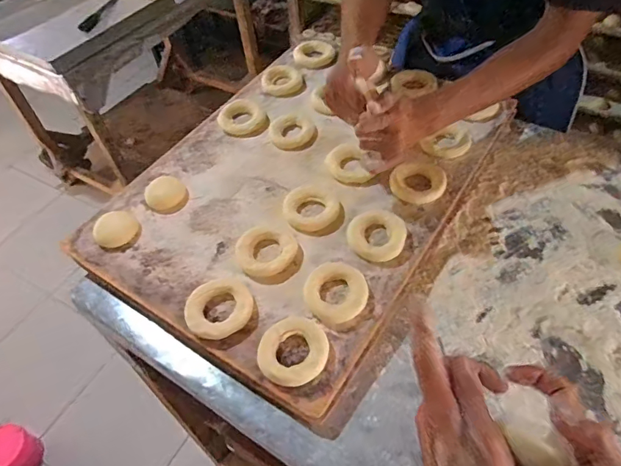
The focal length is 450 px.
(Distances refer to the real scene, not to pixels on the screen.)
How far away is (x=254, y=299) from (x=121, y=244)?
0.691 feet

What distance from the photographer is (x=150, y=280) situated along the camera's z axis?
572 mm

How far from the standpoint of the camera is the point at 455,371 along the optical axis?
1.039ft

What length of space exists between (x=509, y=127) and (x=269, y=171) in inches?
15.71

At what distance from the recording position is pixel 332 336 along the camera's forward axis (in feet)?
1.654

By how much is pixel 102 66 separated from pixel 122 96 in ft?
3.212

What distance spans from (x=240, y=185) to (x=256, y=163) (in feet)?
0.158

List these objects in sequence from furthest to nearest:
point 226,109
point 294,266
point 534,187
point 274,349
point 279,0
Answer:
point 279,0 > point 226,109 > point 534,187 > point 294,266 > point 274,349

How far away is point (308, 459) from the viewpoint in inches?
17.80

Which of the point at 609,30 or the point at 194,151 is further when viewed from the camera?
the point at 609,30

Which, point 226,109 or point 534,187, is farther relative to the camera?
point 226,109

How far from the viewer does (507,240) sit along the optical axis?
60.5 centimetres

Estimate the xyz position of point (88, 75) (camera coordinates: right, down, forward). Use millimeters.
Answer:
(-688, -488, 1391)

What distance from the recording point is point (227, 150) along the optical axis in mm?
708

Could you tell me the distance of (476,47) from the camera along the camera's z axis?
29.33 inches

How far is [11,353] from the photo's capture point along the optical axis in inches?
63.63

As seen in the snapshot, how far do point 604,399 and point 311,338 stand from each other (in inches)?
12.32

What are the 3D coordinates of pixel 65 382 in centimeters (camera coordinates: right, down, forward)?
(-85.7, 52.4, 157.4)

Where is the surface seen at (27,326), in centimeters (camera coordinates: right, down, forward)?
(-106.8, 35.3, 169.6)

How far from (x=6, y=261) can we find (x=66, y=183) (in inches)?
15.72

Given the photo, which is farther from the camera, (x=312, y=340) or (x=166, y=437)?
(x=166, y=437)

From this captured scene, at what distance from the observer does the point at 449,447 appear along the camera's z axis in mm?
290

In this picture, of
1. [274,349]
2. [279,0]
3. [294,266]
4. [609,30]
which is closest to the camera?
[274,349]
